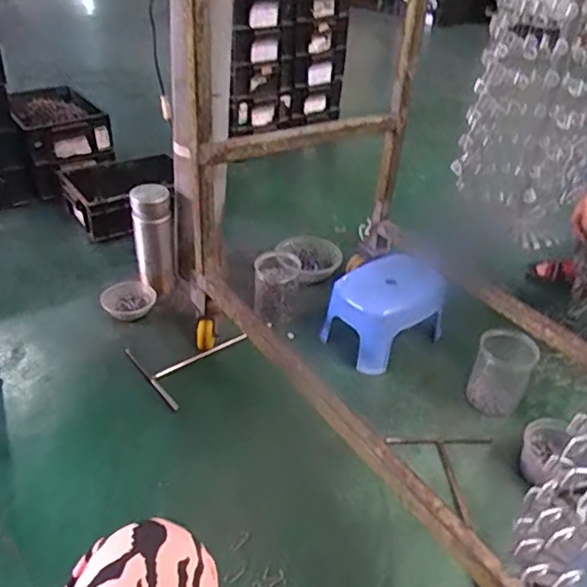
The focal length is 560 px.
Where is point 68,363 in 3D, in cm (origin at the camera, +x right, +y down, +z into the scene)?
(-44.8, 13.9, 111.7)

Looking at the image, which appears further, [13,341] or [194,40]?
[13,341]

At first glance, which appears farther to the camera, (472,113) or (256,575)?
(472,113)

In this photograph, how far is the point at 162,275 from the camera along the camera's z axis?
4.208 feet

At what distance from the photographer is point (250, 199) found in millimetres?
1916

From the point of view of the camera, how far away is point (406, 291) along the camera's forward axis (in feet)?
3.936

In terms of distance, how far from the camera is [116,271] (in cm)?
146.7

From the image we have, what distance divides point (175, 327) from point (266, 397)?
0.983 ft

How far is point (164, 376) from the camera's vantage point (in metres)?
1.107

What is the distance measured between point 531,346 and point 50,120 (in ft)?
4.588

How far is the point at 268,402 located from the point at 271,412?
0.025 meters

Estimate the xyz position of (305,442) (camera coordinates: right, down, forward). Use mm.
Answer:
(21, 254, 953)

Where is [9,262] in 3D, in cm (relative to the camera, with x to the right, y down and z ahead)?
(-69.7, -7.7, 137.3)

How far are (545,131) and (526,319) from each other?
0.359 m

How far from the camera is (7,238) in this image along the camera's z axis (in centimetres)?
144.4

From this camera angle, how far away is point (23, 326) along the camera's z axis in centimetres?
122.3

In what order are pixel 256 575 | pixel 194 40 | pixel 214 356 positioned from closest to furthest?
pixel 256 575 < pixel 194 40 < pixel 214 356

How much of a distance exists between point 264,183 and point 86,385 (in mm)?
1148

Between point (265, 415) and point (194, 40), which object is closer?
point (194, 40)

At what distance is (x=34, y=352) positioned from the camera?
1.130m

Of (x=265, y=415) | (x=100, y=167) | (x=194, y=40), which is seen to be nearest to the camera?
(x=194, y=40)

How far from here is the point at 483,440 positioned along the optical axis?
101.7cm

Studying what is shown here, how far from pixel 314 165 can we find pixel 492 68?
44.47 inches
